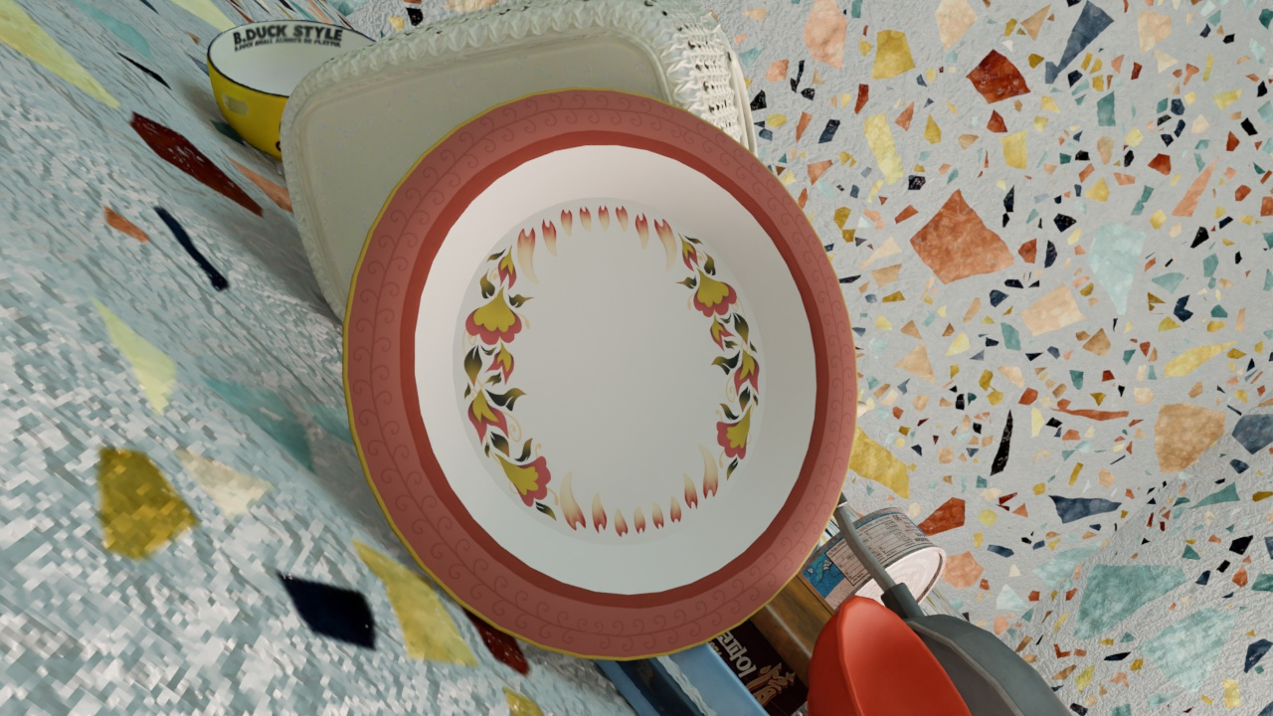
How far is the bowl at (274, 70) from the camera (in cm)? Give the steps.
Edges: (348, 28), (253, 147)
True size ≈ 10.2 cm
Apparent size = √((348 - 253)² + (147 - 28)²) = 152 px
Focal length ≈ 910 px
Depth = focal length × true size / apparent size = 910 × 10.2 / 152 = 61.1 cm
